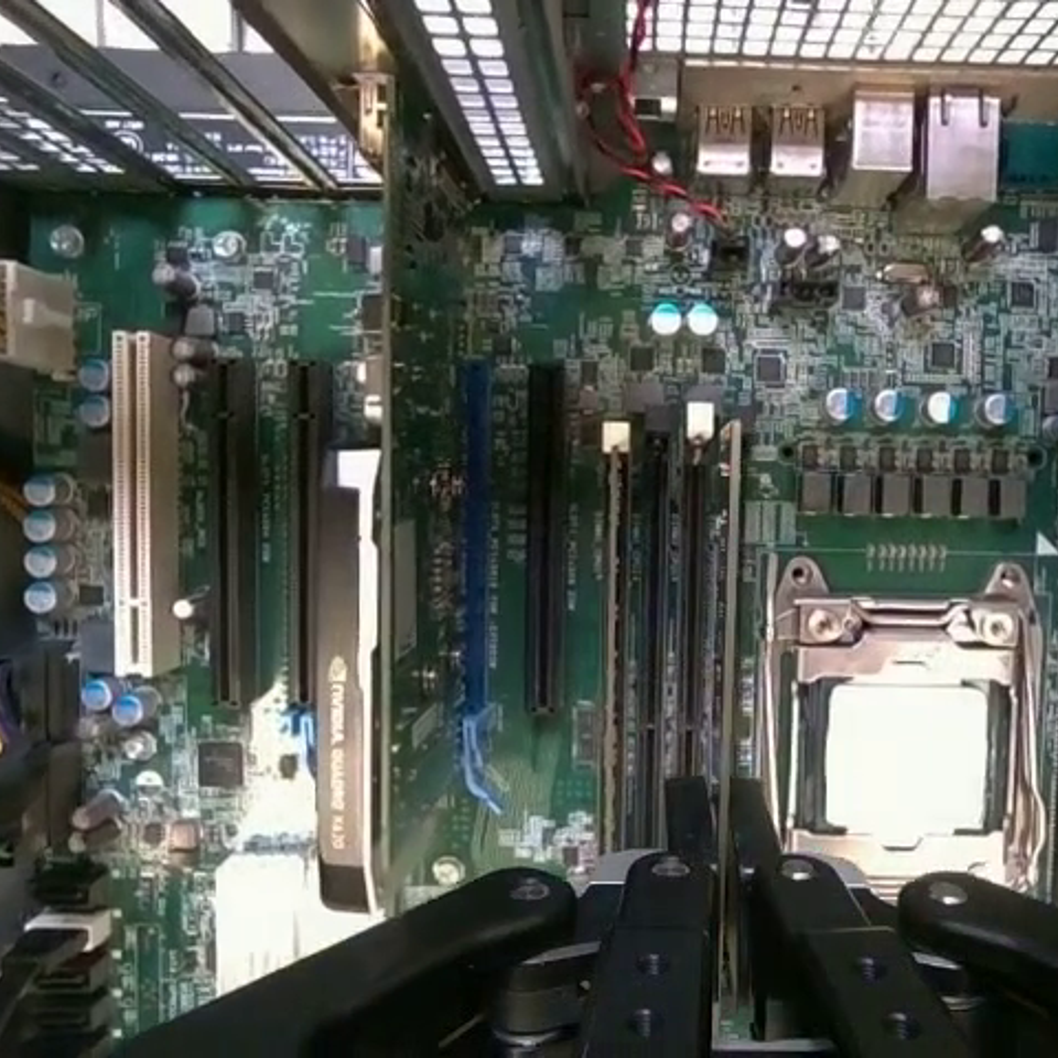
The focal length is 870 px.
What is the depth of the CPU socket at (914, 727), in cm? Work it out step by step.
Real size ≈ 7.2 cm
Endpoints: (770, 727), (1039, 727)
Size in pixels = 1039 - 770 = 269 px
Depth = focal length * real size / size in pixels = 870 * 7.2 / 269 = 23.3 cm
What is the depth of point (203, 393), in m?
0.22
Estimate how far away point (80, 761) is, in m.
0.23
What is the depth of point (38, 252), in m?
0.22
